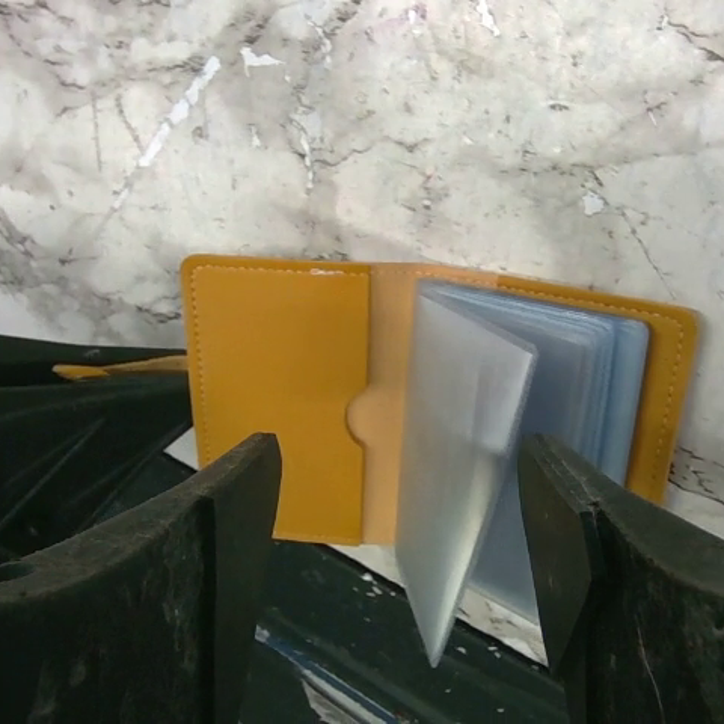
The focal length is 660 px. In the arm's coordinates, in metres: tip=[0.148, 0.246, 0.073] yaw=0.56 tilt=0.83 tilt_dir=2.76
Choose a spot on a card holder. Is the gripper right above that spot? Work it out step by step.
Card holder: at (299, 325)
Going straight down, the gripper lands at: (461, 414)
Gap right in the picture ≈ -0.063 m
Gap up in the picture ≈ 0.017 m
Picture right, in the arm's axes = (cos(yaw), sin(yaw)) = (cos(0.56), sin(0.56)) = (0.847, 0.531)
Picture up, in the arm's axes = (-sin(yaw), cos(yaw)) = (-0.531, 0.847)
Move = gap right × picture right + gap up × picture up = -0.063 × (0.847, 0.531) + 0.017 × (-0.531, 0.847) = (-0.062, -0.019) m
Target = tip + move = (0.148, 0.246) + (-0.062, -0.019) = (0.086, 0.227) m
Distance to move = √((-0.062)² + (-0.019)²) = 0.065 m
Lined up (within 0.02 m)? 0.065 ≥ 0.02, so no
